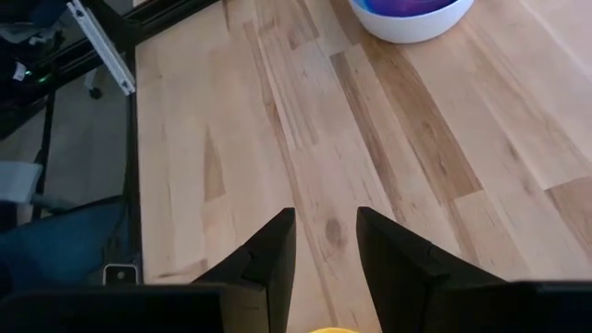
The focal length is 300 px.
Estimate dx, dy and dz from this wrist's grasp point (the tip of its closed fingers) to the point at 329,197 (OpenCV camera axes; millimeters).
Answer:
(19, 14, 226)

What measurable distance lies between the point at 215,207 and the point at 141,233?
11.5 centimetres

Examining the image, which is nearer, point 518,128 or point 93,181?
point 518,128

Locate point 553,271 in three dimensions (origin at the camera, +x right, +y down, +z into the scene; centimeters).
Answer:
(21.2, 8.7, 25.1)

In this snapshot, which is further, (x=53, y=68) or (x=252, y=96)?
(x=53, y=68)

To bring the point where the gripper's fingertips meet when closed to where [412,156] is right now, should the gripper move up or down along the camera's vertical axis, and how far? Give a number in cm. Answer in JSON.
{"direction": "up", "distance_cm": 3.1}

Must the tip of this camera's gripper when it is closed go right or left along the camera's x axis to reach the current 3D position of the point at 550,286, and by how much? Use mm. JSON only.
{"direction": "right", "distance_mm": 18}

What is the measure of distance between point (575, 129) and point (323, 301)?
0.294 m

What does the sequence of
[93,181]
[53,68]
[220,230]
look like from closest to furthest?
[220,230] < [53,68] < [93,181]

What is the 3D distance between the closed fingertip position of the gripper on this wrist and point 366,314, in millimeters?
219

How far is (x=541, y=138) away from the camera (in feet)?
0.941

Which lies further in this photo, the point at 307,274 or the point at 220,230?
the point at 220,230

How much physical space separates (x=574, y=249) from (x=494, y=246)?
0.059 meters

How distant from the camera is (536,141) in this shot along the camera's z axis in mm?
288

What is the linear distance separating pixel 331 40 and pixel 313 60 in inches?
1.52

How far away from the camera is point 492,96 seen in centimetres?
31.5

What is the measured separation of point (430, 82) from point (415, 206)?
0.147 m

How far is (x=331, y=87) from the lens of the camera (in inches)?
15.09

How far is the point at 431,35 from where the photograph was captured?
1.136 ft

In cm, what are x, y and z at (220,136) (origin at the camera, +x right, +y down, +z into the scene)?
(-11.4, -4.5, 41.4)

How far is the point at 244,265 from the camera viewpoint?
6.4cm

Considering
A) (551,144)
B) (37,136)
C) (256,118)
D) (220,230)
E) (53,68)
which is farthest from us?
(37,136)

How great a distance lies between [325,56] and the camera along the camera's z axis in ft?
1.323

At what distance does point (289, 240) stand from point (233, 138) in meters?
0.343

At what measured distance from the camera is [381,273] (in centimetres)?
8.1

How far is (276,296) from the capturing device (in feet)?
0.214

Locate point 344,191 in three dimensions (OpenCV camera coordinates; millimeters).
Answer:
(46, 25, 332)
